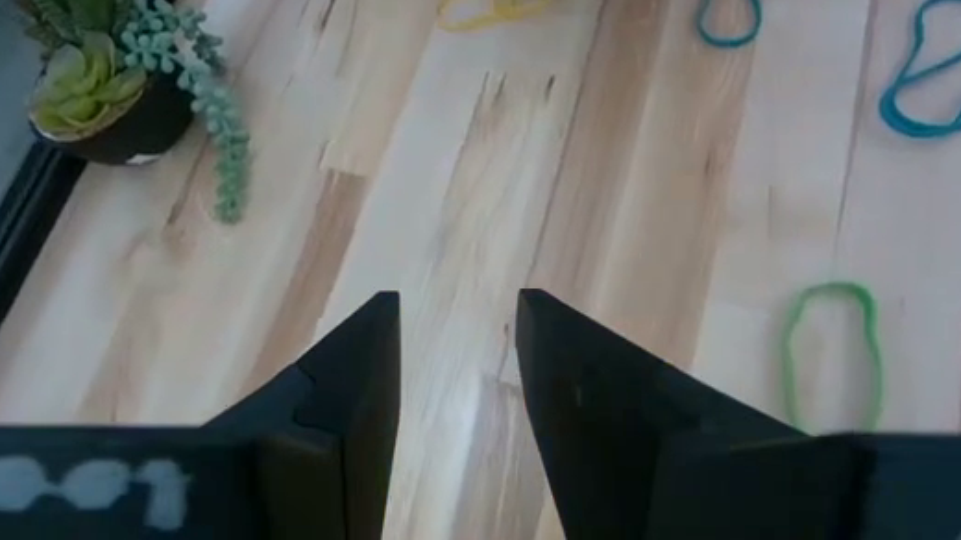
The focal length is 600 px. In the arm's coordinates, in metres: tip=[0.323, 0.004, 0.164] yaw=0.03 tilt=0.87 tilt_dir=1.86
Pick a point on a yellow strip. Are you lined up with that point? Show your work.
Yellow strip: at (518, 4)
Spot straight below the gripper: (553, 435)
Gap right in the image ≈ 0.007 m, ignoring height (the point only appears left of the landing spot because of the viewpoint)
Gap up in the image ≈ 0.238 m
Image right, in the arm's axes = (cos(yaw), sin(yaw)) = (cos(0.03), sin(0.03)) = (1.000, 0.030)
Image up, in the arm's axes = (-sin(yaw), cos(yaw)) = (-0.030, 1.000)
Move = gap right · image right + gap up · image up = 0.007 · (1.000, 0.030) + 0.238 · (-0.030, 1.000) = (0.000, 0.238) m
Target = tip + move = (0.323, 0.004) + (0.000, 0.238) = (0.323, 0.242) m
Length of the move = √(0.000² + 0.238²) = 0.238 m
Lined up (within 0.02 m)? 0.238 ≥ 0.02, so no
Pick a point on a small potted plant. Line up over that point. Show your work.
Small potted plant: at (135, 74)
Spot straight below the gripper: (553, 435)
Gap right in the image ≈ -0.209 m
Gap up in the image ≈ 0.197 m
Image right, in the arm's axes = (cos(yaw), sin(yaw)) = (cos(0.03), sin(0.03)) = (1.000, 0.030)
Image up, in the arm's axes = (-sin(yaw), cos(yaw)) = (-0.030, 1.000)
Move = gap right · image right + gap up · image up = -0.209 · (1.000, 0.030) + 0.197 · (-0.030, 1.000) = (-0.215, 0.191) m
Target = tip + move = (0.323, 0.004) + (-0.215, 0.191) = (0.108, 0.195) m
Length of the move = √((-0.215)² + 0.191²) = 0.288 m
Lined up before moving (within 0.02 m)? 0.288 ≥ 0.02, so no
